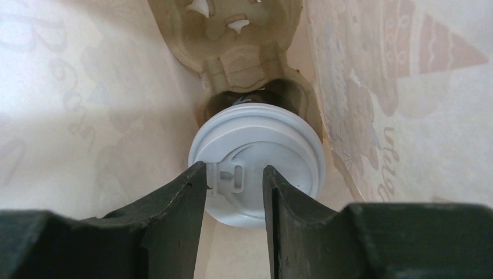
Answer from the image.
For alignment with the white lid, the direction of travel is right.
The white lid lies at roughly 5.9 in from the camera.
